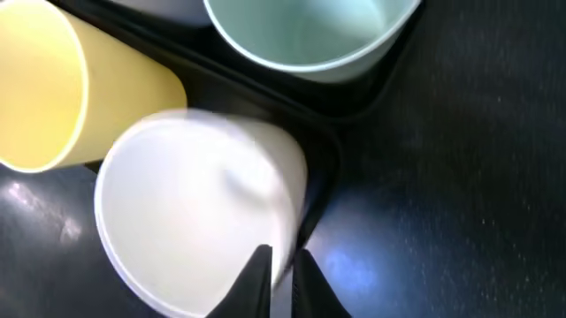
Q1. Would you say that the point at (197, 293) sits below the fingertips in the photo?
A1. Yes

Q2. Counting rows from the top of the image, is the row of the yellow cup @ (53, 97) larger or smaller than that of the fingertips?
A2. Smaller

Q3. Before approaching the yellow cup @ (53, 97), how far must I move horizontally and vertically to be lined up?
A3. 4.8 inches left and 1.3 inches up

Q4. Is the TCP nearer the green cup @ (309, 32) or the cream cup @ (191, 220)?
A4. The cream cup

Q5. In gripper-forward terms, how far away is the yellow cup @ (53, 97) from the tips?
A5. 2.9 inches

